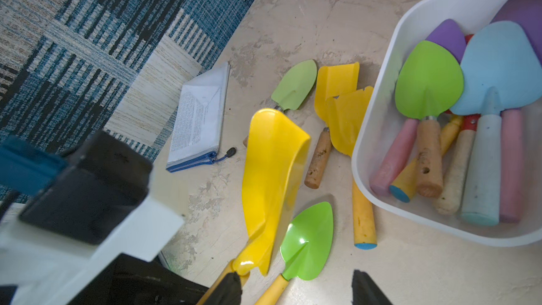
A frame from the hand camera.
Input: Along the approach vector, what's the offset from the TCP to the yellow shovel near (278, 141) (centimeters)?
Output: Around 5.9cm to go.
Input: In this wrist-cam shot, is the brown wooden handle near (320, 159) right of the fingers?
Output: yes
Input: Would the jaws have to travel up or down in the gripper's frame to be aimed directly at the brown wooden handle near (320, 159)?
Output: Shift down.
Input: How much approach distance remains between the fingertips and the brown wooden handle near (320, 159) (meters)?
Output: 0.208m ahead.
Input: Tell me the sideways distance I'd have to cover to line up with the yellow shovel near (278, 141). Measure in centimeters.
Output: Close to 1.1cm to the left.
